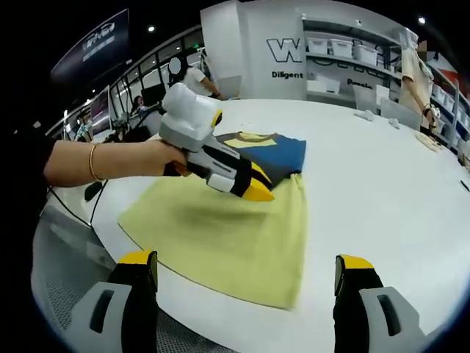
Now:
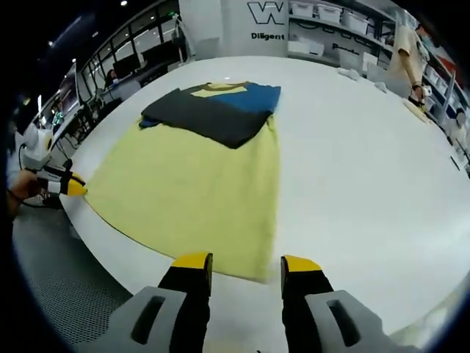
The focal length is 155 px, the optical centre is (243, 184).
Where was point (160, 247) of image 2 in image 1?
[206, 282]
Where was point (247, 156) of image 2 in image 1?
[280, 211]
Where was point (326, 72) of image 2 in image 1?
[344, 115]
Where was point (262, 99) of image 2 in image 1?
[291, 155]
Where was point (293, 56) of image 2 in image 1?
[312, 97]
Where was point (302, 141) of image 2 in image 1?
[325, 196]
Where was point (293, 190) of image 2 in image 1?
[317, 240]
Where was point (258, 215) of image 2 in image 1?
[289, 260]
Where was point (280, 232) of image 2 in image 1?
[306, 272]
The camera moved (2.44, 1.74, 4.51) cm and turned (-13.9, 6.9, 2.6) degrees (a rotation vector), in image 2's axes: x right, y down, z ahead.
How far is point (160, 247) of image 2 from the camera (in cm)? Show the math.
Same point in image 1: (206, 282)
Lens distortion: too large to triangulate
Depth: about 13.7 cm
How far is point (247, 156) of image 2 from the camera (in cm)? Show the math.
Same point in image 1: (280, 211)
Lens distortion: small
Corrected for the turn = (280, 211) rotated by (13.9, -6.9, -2.6) degrees = (261, 172)
Disparity in y = 172 - 156 = 16 px
Pixels from centre = 172 - 184 = -12 px
Depth = (focal length * move down - pixels from centre * move ahead) / disparity = (155 * 1.74 - (-12) * 4.51) / 16 = (269.7 - (-54.12)) / 16 = 323.82 / 16 = 20.2 cm
